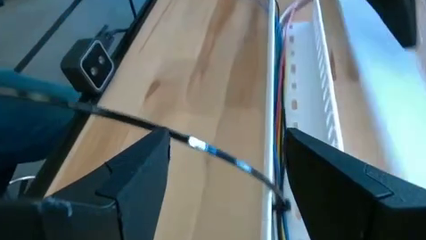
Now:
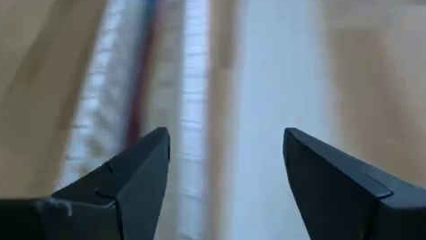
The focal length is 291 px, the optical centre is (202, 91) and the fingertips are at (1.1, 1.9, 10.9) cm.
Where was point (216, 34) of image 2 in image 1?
[336, 58]
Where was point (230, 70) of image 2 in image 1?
[358, 82]
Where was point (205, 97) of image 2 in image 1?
[332, 94]
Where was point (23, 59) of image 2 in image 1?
[195, 64]
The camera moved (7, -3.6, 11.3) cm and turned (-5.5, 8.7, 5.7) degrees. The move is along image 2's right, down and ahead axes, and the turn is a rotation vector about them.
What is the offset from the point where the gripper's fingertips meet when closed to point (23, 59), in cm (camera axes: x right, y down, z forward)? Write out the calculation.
Same point in image 1: (195, 64)
Lens distortion: small
With the camera's turn undone = (195, 64) rotated by (5.5, -8.7, -5.7) degrees = (146, 38)
Parallax in x = 146 - 23 = 123 px
Pixels from centre = 146 - 202 = -56 px
Depth = (focal length × move right - pixels from centre × move ahead) / parallax = (291 × 7 - (-56) × 11.3) / 123 = (2037 - (-632.8)) / 123 = 2669.8 / 123 = 21.7 cm
Right of the camera ≈ -13.5 cm
Down from the camera ≈ -2.4 cm
Offset = (right, down, depth) - fingertips = (-13.5, -2.4, 21.7) - (1.1, 1.9, 10.9) = (-14.6, -4.3, 10.8) cm
Between the fingers? no
